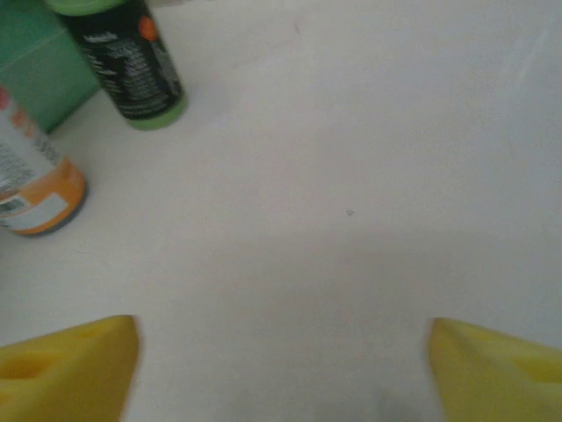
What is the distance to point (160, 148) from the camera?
0.772 ft

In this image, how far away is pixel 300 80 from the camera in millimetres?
259

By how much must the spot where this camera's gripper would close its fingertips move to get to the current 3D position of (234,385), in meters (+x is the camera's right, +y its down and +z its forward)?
(-0.020, 0.041, 0.054)

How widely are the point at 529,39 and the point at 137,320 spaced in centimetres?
32.6

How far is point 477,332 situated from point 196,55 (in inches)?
11.56

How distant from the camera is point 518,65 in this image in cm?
24.0

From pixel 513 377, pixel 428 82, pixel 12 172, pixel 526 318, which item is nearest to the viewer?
pixel 513 377

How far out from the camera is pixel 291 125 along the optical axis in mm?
233

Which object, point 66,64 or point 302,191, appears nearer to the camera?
point 302,191

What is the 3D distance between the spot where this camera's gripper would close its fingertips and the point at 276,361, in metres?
0.07

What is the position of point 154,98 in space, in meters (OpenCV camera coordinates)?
(-0.083, -0.076, 0.230)

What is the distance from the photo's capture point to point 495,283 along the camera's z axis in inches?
6.25

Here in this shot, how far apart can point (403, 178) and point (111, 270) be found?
0.559ft

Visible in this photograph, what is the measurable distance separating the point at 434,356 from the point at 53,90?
28.4 cm

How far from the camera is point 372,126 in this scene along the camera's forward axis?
0.733 ft

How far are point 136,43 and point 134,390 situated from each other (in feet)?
0.61

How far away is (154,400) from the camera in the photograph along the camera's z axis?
0.15 metres

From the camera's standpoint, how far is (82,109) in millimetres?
271

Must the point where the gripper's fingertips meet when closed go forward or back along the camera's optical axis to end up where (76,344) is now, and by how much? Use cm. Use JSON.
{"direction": "back", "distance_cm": 2.0}

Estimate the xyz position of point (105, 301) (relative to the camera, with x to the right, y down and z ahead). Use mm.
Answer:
(-90, 46, 177)

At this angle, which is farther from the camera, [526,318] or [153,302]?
[153,302]

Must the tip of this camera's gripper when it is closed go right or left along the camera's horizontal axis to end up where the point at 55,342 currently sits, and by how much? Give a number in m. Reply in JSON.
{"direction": "left", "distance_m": 0.050}

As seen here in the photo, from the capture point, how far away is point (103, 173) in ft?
0.75

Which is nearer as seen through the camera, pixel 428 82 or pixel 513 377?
pixel 513 377

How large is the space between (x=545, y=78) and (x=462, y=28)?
0.08 m

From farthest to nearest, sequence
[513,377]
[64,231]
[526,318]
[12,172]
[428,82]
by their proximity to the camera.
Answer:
[428,82] > [64,231] > [12,172] > [526,318] > [513,377]

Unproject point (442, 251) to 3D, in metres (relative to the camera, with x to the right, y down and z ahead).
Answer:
(0.081, 0.020, 0.170)
